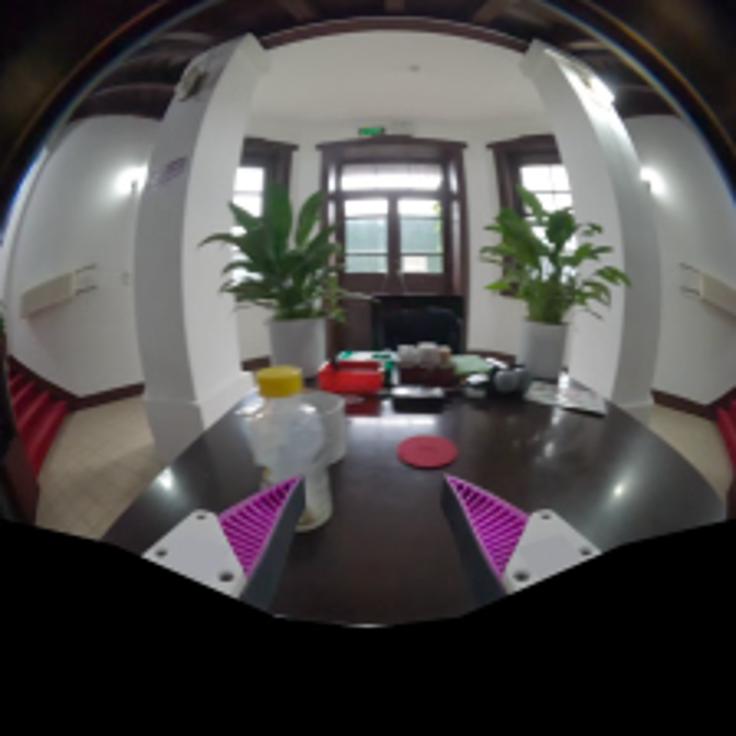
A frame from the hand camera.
Tell me the distance from the viewpoint to the red bowl near [353, 382].
Answer:
62.7 cm
Please report the distance between the lens and the white cup-like vessel near [333, 415].
Answer:
36.6 cm
Need depth of the dark table near [379, 560] from the camera.
Answer:
22.1 cm
For the spot at pixel [179, 432] and the flat red round coaster near [428, 451], which is farther from the camera?
Answer:
The spot at pixel [179, 432]
How far apart, point to point, are the yellow vessel near [280, 382] and the dark table near [379, 560]?
Answer:
18.4 cm
Figure out whether the spot at pixel [481, 349] or the yellow vessel near [280, 382] is nearer the camera.
Answer:
The yellow vessel near [280, 382]
Quick check: how far is the flat red round coaster near [428, 451] from the red bowl near [353, 382]?
Answer:
27.1 cm
Depth ordering question: the spot at pixel [504, 162] in front of the spot at pixel [156, 320] relative to the camera? Yes or no?
Answer:
No
